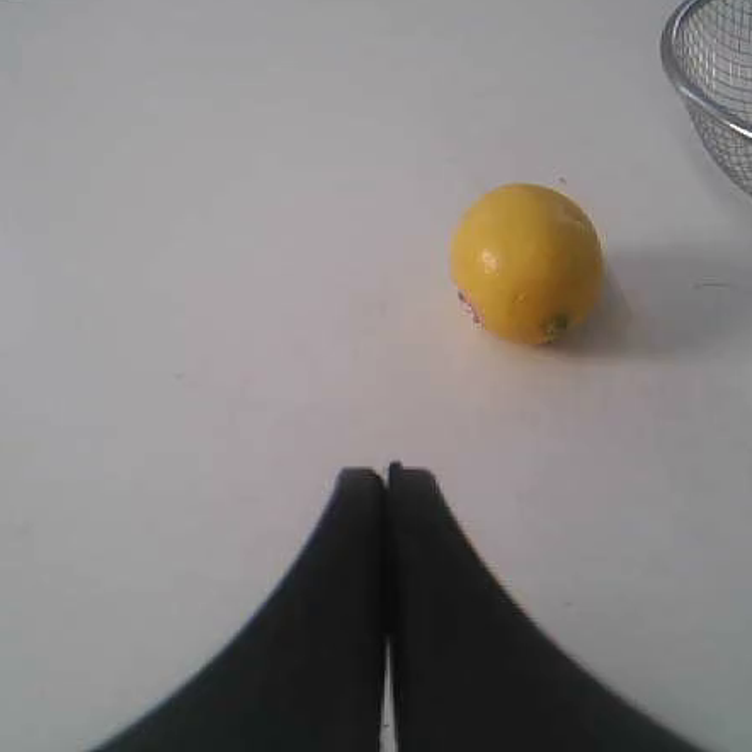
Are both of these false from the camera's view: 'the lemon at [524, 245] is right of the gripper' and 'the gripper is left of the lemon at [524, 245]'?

no

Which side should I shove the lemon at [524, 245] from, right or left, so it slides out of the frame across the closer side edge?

left

